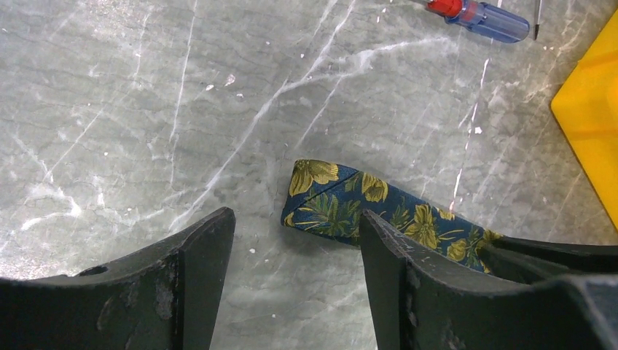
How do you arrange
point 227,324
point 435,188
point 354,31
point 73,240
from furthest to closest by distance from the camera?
point 435,188
point 354,31
point 227,324
point 73,240

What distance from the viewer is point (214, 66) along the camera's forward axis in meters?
0.180

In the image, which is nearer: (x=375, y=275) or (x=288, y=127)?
(x=375, y=275)

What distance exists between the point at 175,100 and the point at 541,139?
0.322 metres

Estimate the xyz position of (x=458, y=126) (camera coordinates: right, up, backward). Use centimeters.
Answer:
(12.3, 4.1, -25.5)

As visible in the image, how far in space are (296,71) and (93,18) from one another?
11.0cm

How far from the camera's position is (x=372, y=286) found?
4.68 inches

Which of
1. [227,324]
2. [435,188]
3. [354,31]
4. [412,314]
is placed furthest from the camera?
[435,188]

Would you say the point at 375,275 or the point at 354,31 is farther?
the point at 354,31

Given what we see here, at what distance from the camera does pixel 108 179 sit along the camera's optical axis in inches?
6.32

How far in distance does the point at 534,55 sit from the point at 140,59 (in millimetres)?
329

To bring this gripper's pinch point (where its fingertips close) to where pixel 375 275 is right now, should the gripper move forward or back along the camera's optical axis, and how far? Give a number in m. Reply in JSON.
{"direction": "back", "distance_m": 0.036}

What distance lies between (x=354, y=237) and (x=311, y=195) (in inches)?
1.52

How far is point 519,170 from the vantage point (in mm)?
286

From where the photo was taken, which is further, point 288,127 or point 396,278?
point 288,127

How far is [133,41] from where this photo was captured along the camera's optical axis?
16.3 centimetres

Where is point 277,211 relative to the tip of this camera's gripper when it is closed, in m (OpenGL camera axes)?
(-0.013, -0.004, -0.047)

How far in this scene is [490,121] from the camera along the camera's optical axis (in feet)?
0.884

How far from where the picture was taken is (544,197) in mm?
301

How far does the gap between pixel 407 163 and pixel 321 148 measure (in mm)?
72

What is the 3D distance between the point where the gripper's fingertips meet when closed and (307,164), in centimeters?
3.4

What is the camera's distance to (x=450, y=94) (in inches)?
9.87

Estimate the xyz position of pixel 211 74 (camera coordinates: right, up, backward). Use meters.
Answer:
(-0.055, 0.058, -0.179)

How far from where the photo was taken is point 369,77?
0.724 feet

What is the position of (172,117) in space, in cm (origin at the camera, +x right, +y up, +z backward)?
(-7.4, 3.2, -17.2)

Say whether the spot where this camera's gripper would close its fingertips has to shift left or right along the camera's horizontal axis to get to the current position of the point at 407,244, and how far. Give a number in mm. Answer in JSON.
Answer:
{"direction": "right", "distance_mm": 37}

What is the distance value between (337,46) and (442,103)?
98 mm
